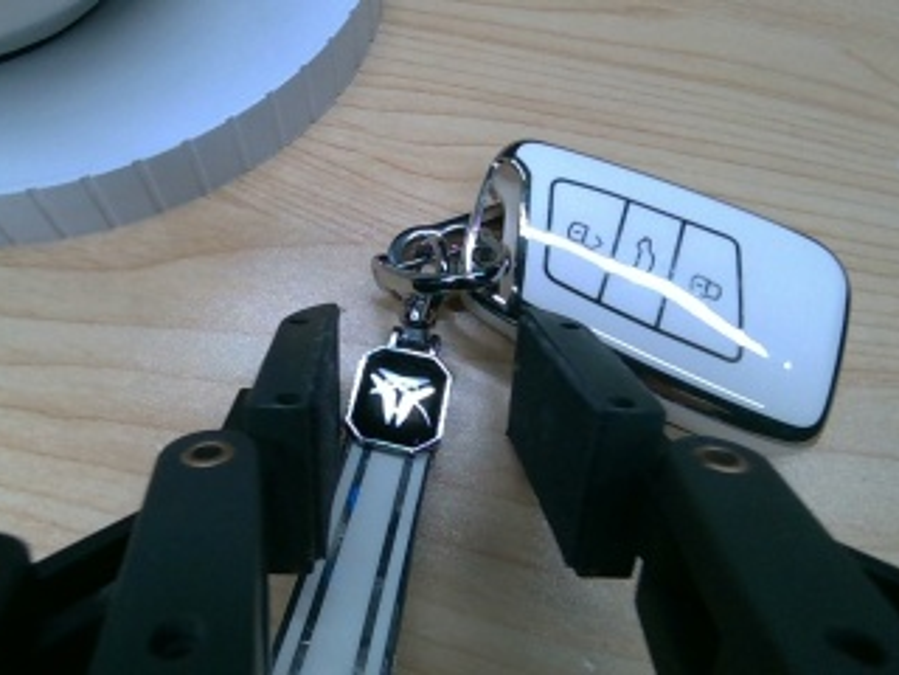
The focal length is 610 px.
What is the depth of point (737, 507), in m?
0.057
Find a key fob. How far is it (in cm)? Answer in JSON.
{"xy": [703, 288], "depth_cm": 10.8}
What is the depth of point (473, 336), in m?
0.118
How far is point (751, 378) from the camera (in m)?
0.104
